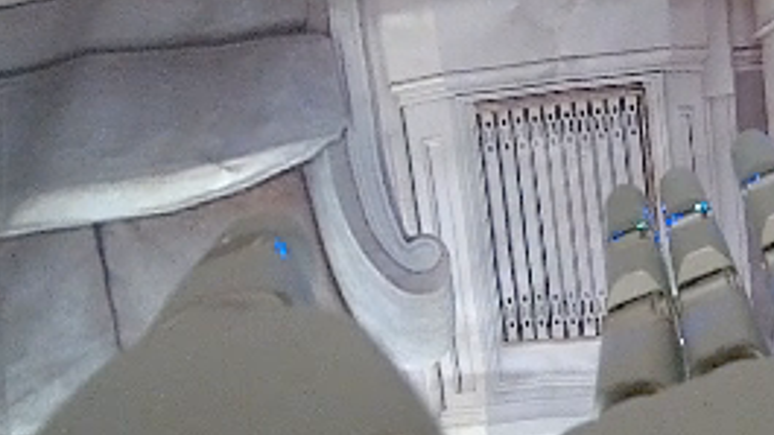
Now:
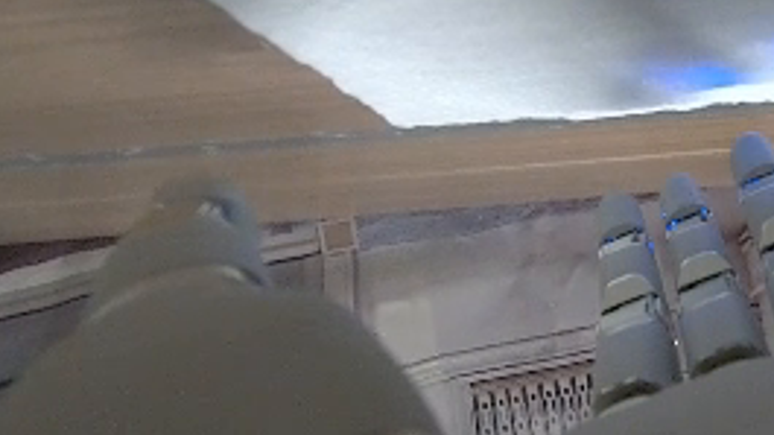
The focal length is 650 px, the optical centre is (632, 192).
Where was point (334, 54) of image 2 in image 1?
out of view
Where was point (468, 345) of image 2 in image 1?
[472, 65]
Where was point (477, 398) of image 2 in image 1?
[480, 117]
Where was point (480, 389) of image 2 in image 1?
[483, 109]
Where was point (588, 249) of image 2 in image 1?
out of view
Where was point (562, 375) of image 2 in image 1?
[563, 99]
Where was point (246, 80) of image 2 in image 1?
out of view
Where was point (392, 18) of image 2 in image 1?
out of view
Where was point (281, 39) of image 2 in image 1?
out of view
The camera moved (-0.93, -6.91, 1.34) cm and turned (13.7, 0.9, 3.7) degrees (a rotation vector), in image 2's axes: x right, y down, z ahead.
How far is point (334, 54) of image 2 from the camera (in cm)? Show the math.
Same point in image 1: out of view, so can't triangulate
Estimated depth ≈ 15.0 cm
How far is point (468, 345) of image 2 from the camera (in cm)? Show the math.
Same point in image 1: (472, 65)
Lens distortion: small, but non-square pixels can throw off triangulation
Estimated depth ≈ 49.9 cm
